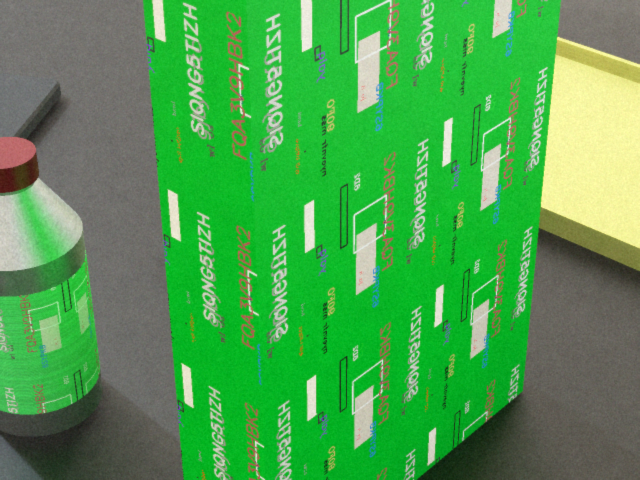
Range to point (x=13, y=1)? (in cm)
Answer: 115.6
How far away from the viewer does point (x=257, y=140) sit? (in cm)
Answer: 49.0
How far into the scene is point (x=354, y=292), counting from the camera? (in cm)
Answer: 57.6
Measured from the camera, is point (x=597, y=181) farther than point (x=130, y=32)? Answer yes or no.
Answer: No.
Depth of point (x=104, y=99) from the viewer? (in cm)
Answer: 101.3
